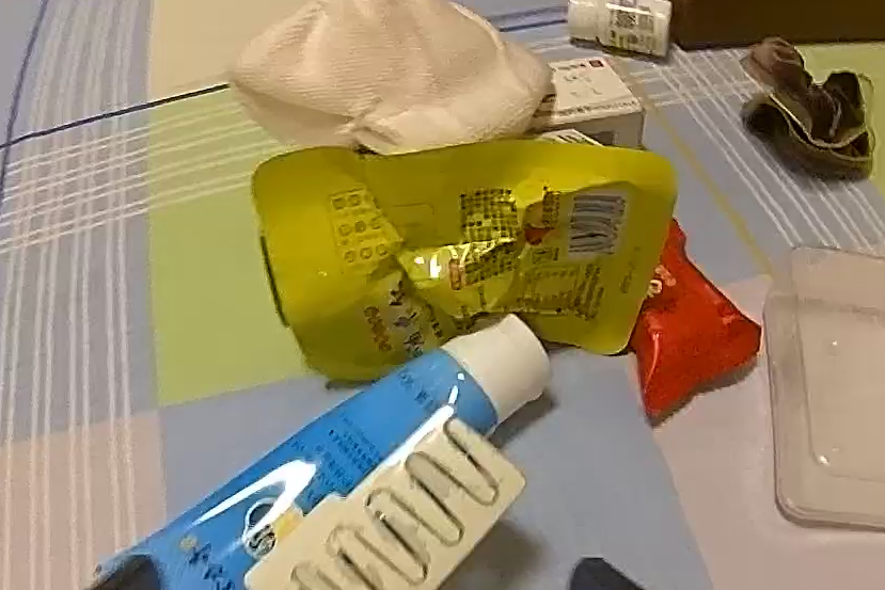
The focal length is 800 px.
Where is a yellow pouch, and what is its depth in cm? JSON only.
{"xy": [385, 256], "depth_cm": 21.1}
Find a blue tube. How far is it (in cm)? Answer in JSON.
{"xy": [202, 555], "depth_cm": 21.9}
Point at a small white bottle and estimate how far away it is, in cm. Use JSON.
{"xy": [622, 20], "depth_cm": 32.3}
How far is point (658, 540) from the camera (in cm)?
21.3
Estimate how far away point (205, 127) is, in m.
0.334
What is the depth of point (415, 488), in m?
0.174
